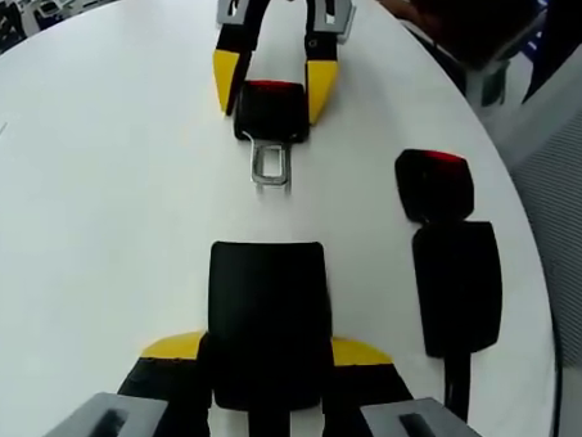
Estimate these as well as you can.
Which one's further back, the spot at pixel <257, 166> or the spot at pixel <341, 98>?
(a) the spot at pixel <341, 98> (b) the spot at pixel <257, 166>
a
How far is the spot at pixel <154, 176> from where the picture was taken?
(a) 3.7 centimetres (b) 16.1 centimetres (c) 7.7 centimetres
b
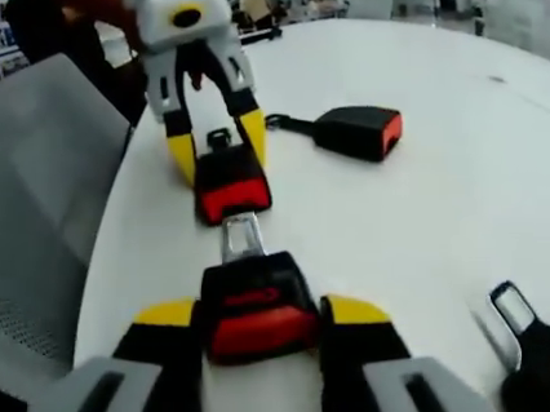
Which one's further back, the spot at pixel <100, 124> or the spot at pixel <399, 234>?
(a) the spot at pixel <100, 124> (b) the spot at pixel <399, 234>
a
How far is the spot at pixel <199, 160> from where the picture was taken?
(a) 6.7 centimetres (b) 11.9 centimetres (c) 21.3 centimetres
c
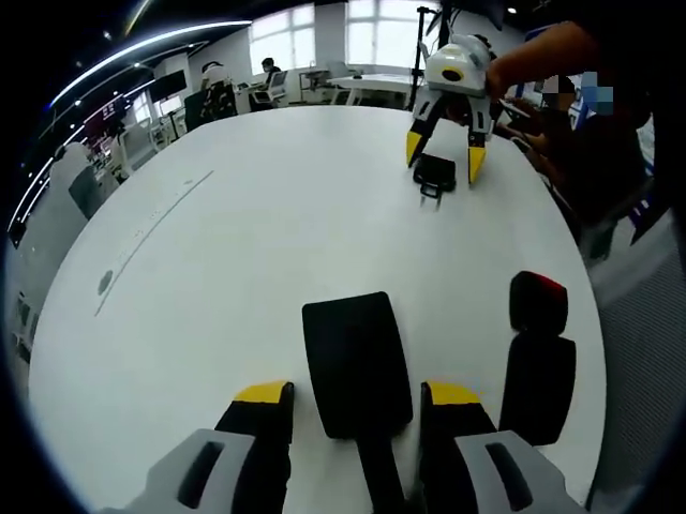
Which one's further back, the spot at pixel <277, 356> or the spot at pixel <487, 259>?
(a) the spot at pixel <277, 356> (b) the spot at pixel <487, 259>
b
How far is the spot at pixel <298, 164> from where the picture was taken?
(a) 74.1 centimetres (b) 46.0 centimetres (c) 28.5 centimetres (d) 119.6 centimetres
c
